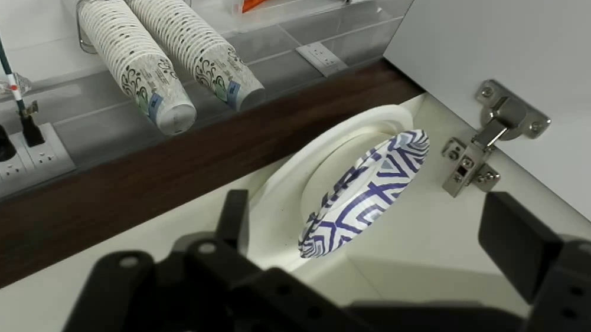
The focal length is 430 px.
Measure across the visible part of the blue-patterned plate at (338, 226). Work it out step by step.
True size ≈ 14.5 cm
Edge pixels: (301, 255), (425, 132)
Size in the image = √((425 - 301)² + (255 - 132)²) = 175 px
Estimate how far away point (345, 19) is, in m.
1.154
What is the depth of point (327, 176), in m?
0.343
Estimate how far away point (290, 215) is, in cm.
38.8
